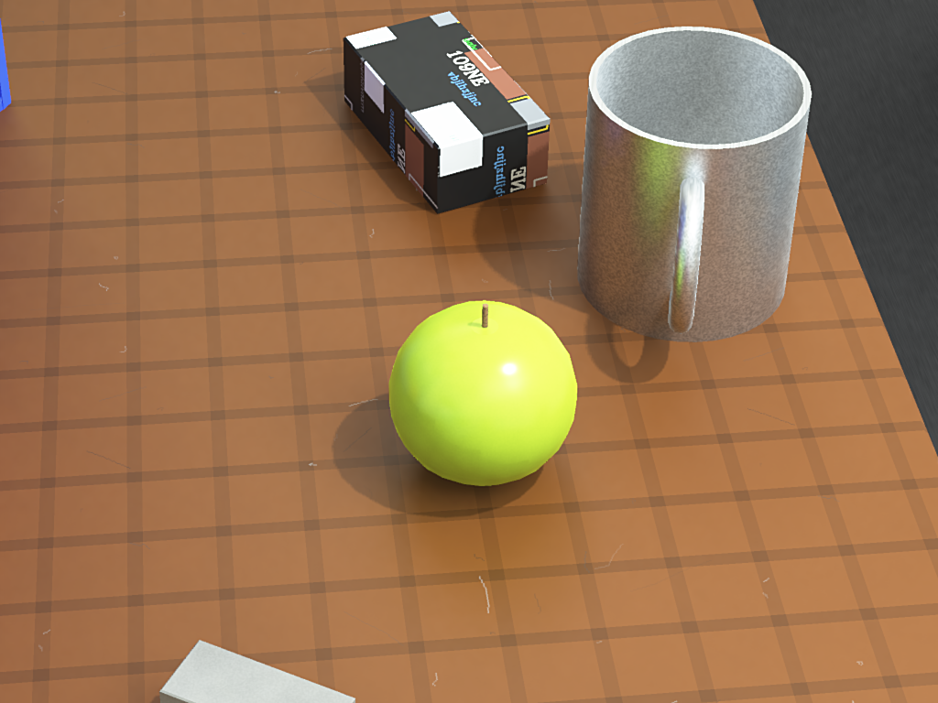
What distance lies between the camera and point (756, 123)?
99.7 centimetres

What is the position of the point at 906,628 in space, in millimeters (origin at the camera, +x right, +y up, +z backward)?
(162, -103, -851)

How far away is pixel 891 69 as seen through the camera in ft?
8.753

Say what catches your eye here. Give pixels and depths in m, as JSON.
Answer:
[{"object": "box", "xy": [445, 112], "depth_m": 1.041}]

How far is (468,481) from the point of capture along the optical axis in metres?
0.884

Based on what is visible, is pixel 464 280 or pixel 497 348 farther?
pixel 464 280

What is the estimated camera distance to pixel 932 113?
8.527 feet

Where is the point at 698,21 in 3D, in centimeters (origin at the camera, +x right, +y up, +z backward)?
(11.7, 16.9, -117.6)

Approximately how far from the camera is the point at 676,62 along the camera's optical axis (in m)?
0.991

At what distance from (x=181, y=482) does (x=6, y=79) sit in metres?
0.287

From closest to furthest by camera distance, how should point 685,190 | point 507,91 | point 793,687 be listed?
point 793,687, point 685,190, point 507,91

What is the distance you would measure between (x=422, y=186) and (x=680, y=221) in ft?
0.584

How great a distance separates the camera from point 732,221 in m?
0.939

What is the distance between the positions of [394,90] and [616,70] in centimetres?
12.4

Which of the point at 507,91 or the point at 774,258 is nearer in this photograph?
the point at 774,258

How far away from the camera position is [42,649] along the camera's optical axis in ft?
2.739

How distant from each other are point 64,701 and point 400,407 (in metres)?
0.168

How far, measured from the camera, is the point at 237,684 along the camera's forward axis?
78.7cm
